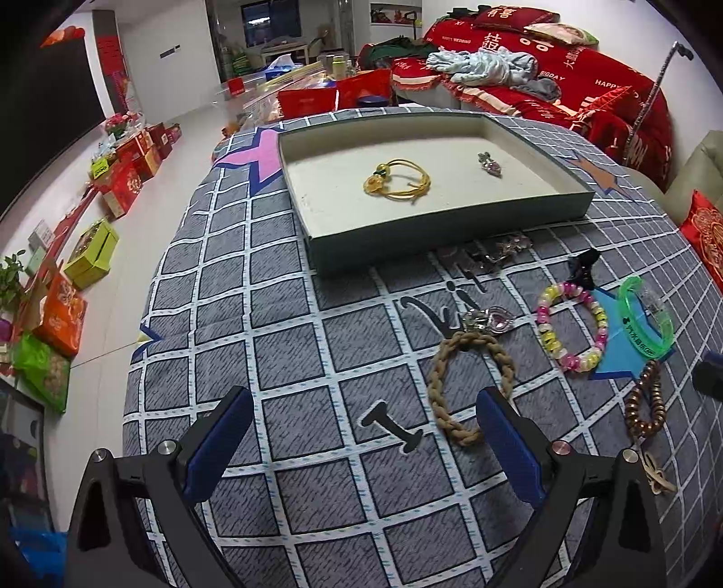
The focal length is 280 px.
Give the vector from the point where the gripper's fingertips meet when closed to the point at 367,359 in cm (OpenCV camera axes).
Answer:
(0.2, -0.8, 1.7)

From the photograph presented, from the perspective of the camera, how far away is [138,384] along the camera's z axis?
5.40 inches

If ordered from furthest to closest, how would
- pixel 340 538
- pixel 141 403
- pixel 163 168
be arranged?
pixel 163 168 > pixel 141 403 > pixel 340 538

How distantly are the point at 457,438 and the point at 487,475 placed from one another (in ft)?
0.09

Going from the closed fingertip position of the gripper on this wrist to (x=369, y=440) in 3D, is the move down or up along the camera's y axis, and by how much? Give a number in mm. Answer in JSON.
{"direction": "down", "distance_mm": 28}

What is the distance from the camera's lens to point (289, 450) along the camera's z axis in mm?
121

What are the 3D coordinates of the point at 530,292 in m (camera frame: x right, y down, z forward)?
(0.115, -0.012, 0.169)

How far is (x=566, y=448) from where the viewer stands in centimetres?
6.2

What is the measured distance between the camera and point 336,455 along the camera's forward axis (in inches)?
4.72

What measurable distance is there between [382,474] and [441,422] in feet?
0.12

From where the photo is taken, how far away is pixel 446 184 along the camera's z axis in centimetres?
23.6

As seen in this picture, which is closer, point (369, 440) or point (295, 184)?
point (369, 440)

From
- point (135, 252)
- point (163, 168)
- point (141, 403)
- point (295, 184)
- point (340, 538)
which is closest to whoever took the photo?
point (340, 538)

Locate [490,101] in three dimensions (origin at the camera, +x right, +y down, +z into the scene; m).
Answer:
(0.626, -1.037, 1.002)

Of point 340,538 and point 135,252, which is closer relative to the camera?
point 340,538

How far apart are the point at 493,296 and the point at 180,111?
4.90 metres

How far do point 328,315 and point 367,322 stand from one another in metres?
0.02

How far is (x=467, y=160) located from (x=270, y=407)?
30.8 cm

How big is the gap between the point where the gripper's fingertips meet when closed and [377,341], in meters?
0.03

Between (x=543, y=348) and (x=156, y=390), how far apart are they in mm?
245

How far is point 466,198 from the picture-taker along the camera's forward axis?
0.22 m

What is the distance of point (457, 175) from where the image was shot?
0.813 ft

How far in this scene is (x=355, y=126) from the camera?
28.1cm

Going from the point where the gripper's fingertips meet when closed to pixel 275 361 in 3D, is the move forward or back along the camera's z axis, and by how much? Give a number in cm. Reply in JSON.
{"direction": "forward", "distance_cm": 1.9}

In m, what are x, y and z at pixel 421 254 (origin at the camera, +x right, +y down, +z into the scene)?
(0.040, -0.038, 0.188)

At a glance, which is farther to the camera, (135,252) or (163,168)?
(163,168)

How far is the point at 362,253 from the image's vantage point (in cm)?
17.2
